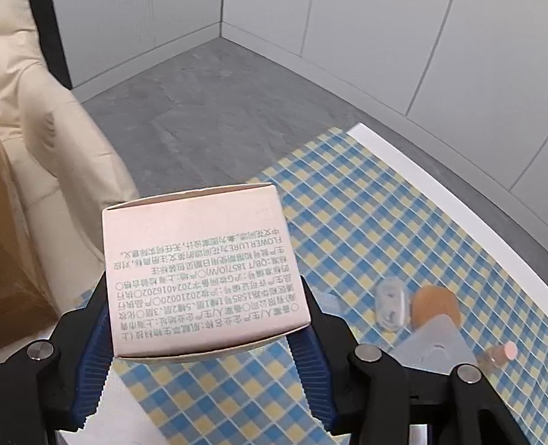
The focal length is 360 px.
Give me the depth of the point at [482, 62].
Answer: About 35.3 in from the camera.
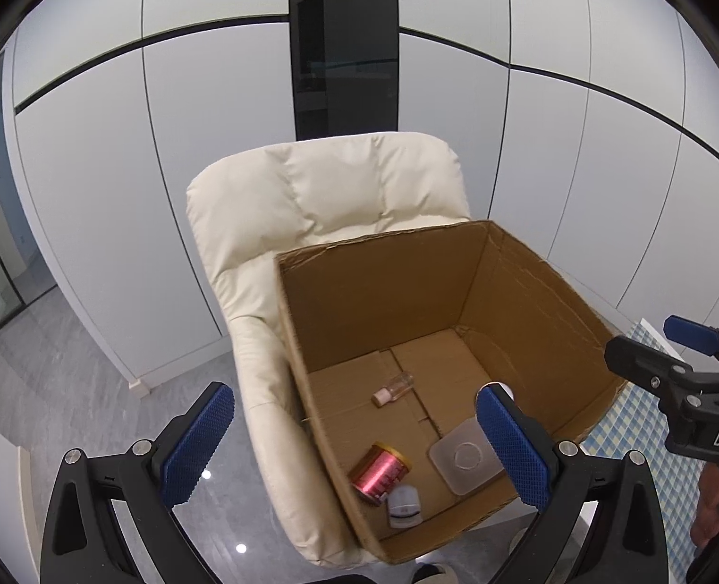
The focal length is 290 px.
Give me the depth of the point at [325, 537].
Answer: About 7.3 in from the camera.
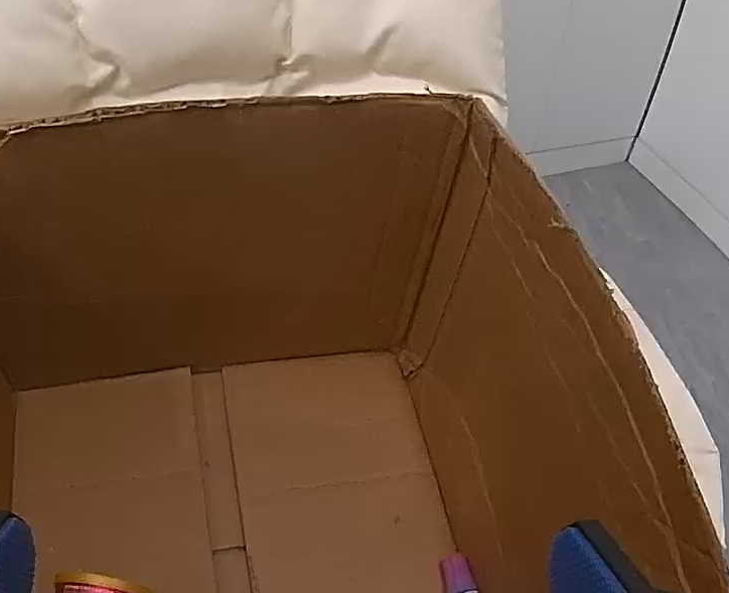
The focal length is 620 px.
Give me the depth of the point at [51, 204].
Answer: About 11.4 in from the camera.
